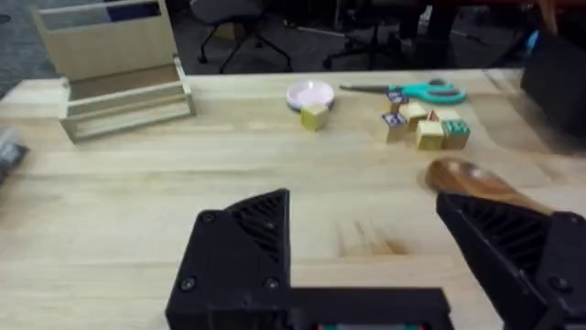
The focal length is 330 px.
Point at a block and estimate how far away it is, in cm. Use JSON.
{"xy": [430, 129], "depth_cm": 45.7}
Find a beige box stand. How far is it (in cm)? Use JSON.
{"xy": [116, 62], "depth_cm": 55.9}
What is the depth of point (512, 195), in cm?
38.7
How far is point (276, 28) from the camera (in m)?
3.504
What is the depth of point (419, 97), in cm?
57.1
